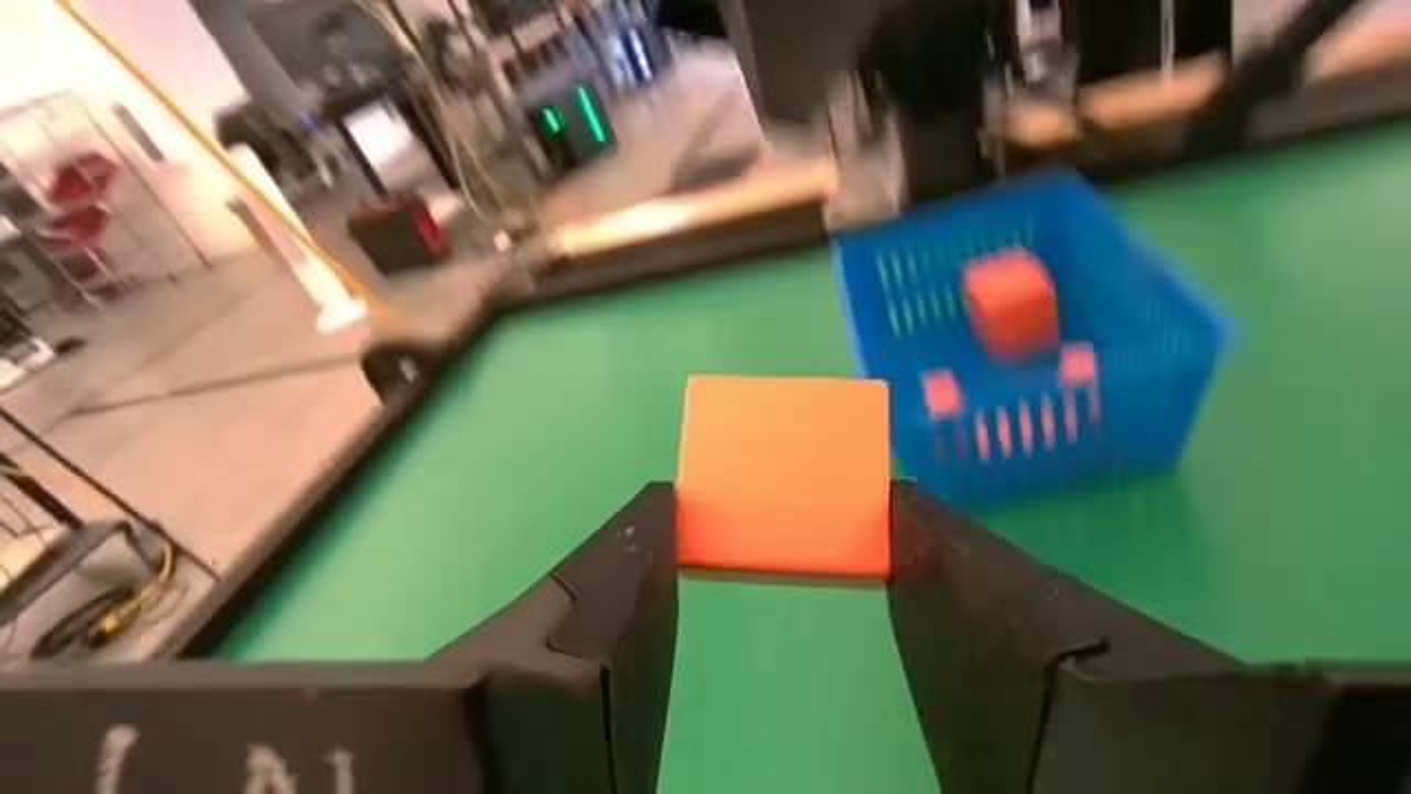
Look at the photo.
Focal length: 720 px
Operator: Could you tell me whether the salmon-pink block at pixel [785, 459] would fit into a gap 7.8cm wide?
Robot: yep
Operator: Work out how far the salmon-pink block at pixel [785, 459] is from the camera's viewpoint. Report lengths in cm. Answer in a sentence.
Robot: The z-distance from the camera to the salmon-pink block at pixel [785, 459] is 11.5cm.
